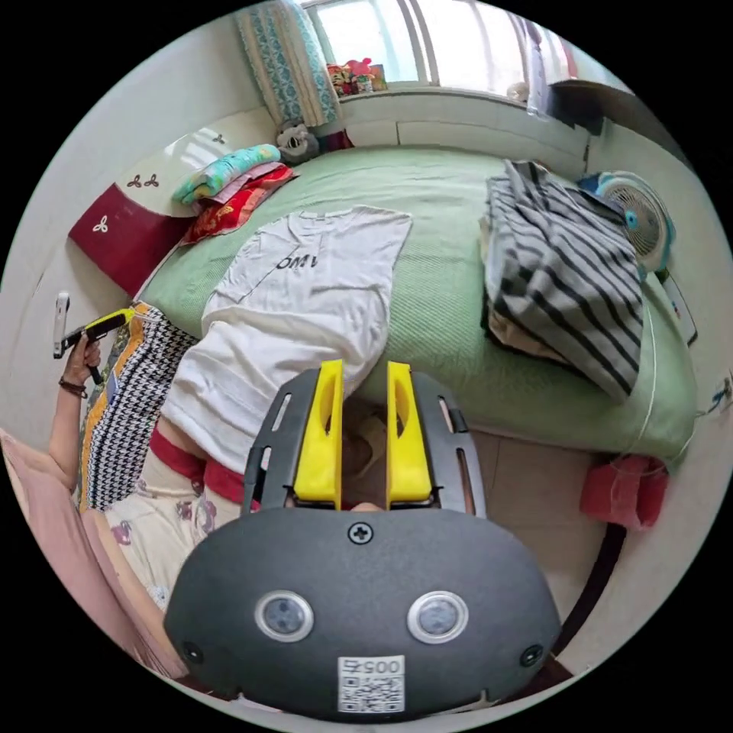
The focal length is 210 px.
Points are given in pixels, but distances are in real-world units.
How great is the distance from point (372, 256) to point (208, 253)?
0.70 meters

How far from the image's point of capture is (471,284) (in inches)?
13.08

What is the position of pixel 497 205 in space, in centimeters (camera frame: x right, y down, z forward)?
(18.4, -23.7, 21.8)

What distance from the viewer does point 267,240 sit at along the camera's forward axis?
1.690 ft

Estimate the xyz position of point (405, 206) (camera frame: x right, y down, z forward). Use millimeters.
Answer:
(101, -448, 481)

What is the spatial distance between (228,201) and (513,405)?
48.60 inches

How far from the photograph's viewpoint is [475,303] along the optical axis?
31.4 cm

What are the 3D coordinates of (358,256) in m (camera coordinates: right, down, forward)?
(-0.022, -0.238, 0.413)

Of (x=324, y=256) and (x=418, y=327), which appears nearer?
(x=418, y=327)

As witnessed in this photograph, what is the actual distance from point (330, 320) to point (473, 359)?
234mm

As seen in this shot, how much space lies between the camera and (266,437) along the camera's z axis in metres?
0.07

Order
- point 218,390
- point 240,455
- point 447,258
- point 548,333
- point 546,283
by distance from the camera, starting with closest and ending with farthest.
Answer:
point 546,283 < point 548,333 < point 240,455 < point 218,390 < point 447,258

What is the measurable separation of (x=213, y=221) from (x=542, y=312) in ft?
3.85

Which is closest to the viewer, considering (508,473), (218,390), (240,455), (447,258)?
(240,455)

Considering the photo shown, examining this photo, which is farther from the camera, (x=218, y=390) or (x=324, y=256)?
(x=324, y=256)

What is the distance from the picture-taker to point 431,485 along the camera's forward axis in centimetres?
6.1

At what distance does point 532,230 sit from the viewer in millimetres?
177

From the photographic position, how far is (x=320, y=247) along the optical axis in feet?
1.48

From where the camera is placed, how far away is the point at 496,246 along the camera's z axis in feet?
0.70

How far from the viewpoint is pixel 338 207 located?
53.0 centimetres

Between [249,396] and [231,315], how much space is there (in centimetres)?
25.3

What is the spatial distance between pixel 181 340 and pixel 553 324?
900 mm

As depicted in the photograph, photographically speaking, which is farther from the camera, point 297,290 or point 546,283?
point 297,290
